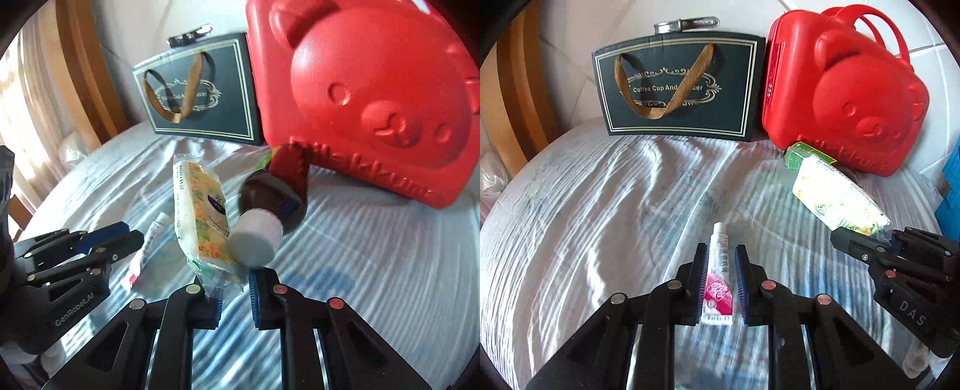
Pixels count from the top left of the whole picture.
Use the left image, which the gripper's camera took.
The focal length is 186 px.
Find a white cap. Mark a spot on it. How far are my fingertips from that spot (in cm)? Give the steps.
Where the fingertips would meet: pixel (237, 255), depth ~ 12.9 cm
White cap: pixel (255, 237), depth ~ 9.3 cm
Ahead = object depth - fingertip depth = 9.3 - 12.9 = -3.6 cm
Right of the fingertips ~ 0.8 cm
Down from the fingertips ~ -2.0 cm
Total distance = sqrt(ahead**2 + right**2 + down**2) = sqrt((-3.6)**2 + 0.8**2 + (-2.0)**2) = 4.2 cm
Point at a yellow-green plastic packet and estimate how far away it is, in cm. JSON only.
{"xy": [199, 216], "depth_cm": 9.9}
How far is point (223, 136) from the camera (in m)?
0.316
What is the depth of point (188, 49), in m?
0.207
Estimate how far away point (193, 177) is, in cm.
11.9
